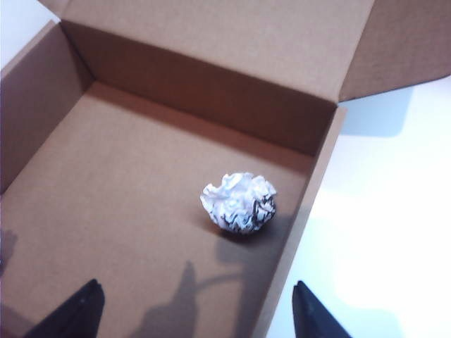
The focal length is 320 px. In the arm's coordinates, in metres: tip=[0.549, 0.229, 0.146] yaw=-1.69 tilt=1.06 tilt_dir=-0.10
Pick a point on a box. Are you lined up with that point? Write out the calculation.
Box: at (137, 101)
Where the gripper would land if lowered vertically: (221, 319)
Error right in the image ≈ -0.073 m
Error up in the image ≈ 0.157 m
Image right, in the arm's axes = (cos(yaw), sin(yaw)) = (cos(-1.69), sin(-1.69)) = (-0.119, -0.993)
Image up, in the arm's axes = (-sin(yaw), cos(yaw)) = (0.993, -0.119)
Move = error right * image right + error up * image up = -0.073 * (-0.119, -0.993) + 0.157 * (0.993, -0.119) = (0.165, 0.054) m
Target = tip + move = (0.549, 0.229) + (0.165, 0.054) = (0.714, 0.283) m
Length of the move = sqrt(0.165^2 + 0.054^2) = 0.174 m
Lined up (within 0.02 m)? 0.174 >= 0.02, so no
